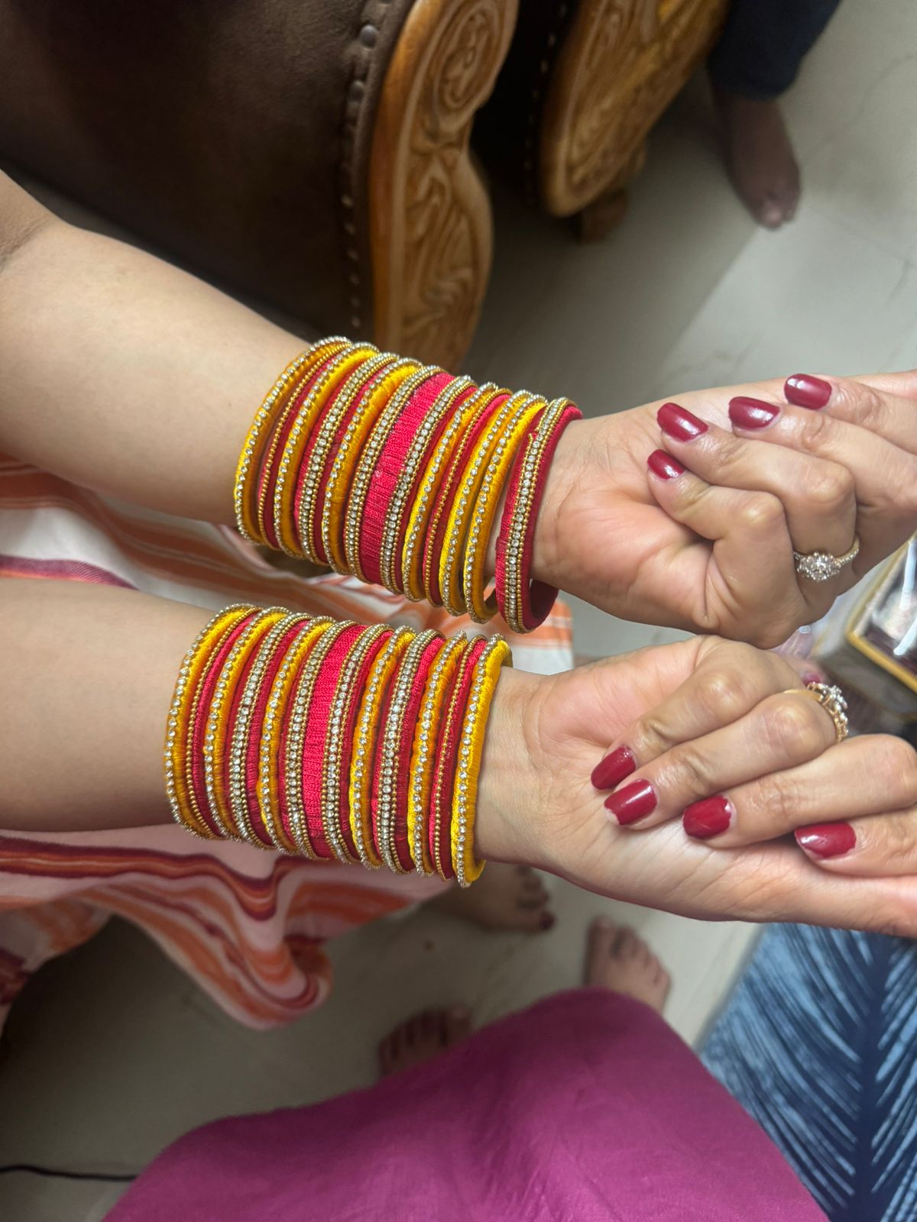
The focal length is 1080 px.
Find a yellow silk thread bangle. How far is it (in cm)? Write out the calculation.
Location: (429, 751)
Edges: (417, 871), (456, 635)
Apparent size = √((456 - 417)² + (871 - 635)²) = 239 px
Real size ≈ 6.4 cm
Depth = focal length × real size / apparent size = 1080 × 6.4 / 239 = 28.9 cm
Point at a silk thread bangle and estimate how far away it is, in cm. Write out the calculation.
Location: (474, 759)
Edges: (458, 884), (493, 637)
Apparent size = √((493 - 458)² + (884 - 637)²) = 249 px
Real size ≈ 6.7 cm
Depth = focal length × real size / apparent size = 1080 × 6.7 / 249 = 29.1 cm
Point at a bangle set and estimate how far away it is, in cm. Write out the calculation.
Location: (334, 739)
Edges: (170, 715), (478, 761)
Apparent size = √((478 - 170)² + (761 - 715)²) = 311 px
Real size ≈ 8.5 cm
Depth = focal length × real size / apparent size = 1080 × 8.5 / 311 = 29.5 cm
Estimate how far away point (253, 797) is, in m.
0.296
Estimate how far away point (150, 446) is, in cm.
33.4
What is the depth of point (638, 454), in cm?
32.8
